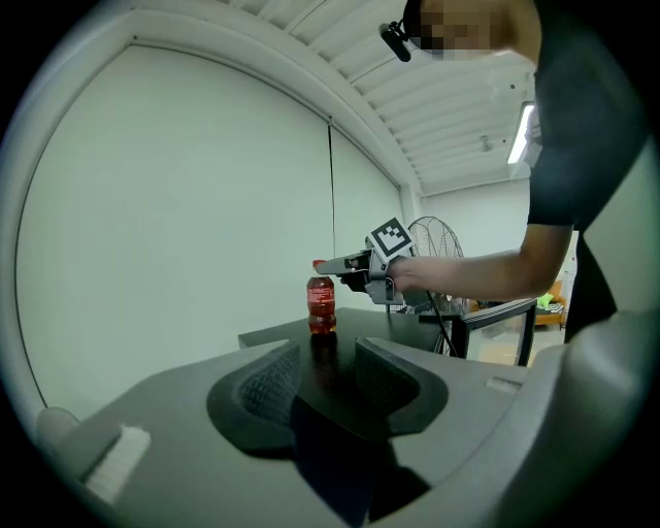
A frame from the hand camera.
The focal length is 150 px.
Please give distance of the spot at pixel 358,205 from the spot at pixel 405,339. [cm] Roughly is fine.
About 134 cm.
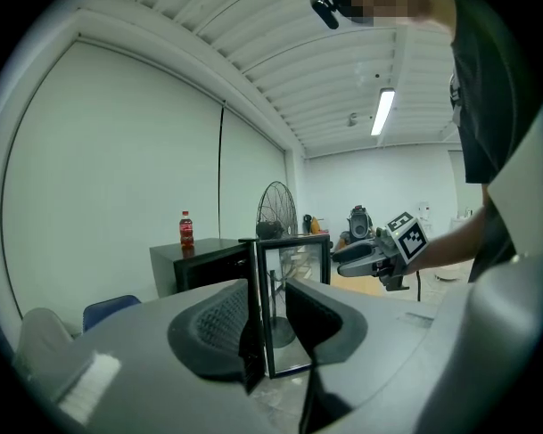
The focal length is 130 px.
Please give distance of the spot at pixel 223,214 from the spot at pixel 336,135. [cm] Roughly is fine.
About 314 cm.
